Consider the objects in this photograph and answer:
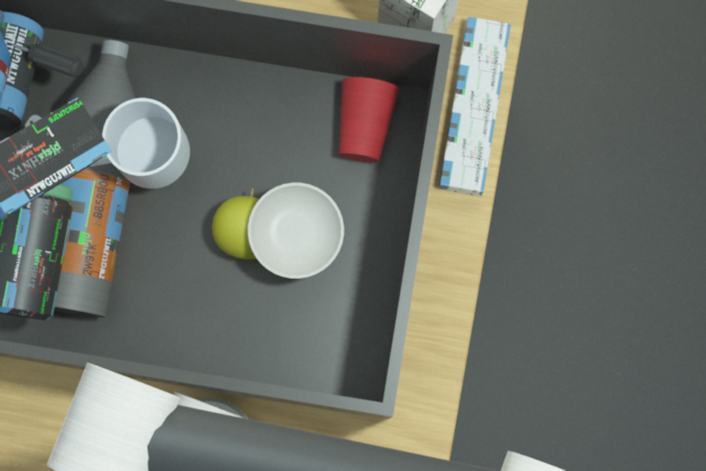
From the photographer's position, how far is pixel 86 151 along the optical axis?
165.1 centimetres

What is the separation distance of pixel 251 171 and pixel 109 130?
0.683 feet

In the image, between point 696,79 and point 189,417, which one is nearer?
point 189,417

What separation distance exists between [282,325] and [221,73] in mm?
305

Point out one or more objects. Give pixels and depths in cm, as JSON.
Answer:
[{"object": "jar", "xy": [34, 255], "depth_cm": 171.2}, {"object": "cup", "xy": [365, 118], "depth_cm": 182.8}]

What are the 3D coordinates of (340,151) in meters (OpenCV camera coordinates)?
(-0.015, -0.096, 1.844)

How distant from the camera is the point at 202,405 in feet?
5.346

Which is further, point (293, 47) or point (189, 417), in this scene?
point (293, 47)

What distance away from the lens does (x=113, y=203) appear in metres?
1.806

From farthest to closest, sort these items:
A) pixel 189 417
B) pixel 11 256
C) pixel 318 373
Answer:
pixel 318 373 > pixel 11 256 > pixel 189 417

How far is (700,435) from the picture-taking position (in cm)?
276.1

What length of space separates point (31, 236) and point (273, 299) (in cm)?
30.0

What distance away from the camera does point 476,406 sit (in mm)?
2766

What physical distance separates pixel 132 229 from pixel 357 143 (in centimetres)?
28.2

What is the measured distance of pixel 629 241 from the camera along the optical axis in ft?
9.196

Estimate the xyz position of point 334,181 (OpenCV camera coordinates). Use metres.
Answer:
(-0.021, -0.063, 1.881)

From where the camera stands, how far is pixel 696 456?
2.757 m

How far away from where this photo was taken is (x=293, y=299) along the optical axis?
1.864 metres
